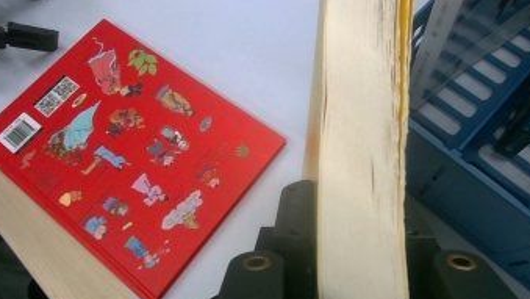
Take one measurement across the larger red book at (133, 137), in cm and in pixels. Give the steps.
Actual size: about 17.2 cm
Endpoints: (61, 225), (187, 74)
Size in pixels = sqrt((187 - 61)^2 + (225 - 74)^2) = 197 px
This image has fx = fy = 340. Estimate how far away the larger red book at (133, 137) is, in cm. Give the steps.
Depth = focal length * actual size / size in pixels = 340 * 17.2 / 197 = 29.7 cm
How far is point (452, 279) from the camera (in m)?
0.067
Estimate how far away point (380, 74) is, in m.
0.082
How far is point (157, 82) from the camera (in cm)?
32.4
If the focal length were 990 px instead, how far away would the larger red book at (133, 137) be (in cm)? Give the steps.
Depth = focal length * actual size / size in pixels = 990 * 17.2 / 197 = 86.4 cm
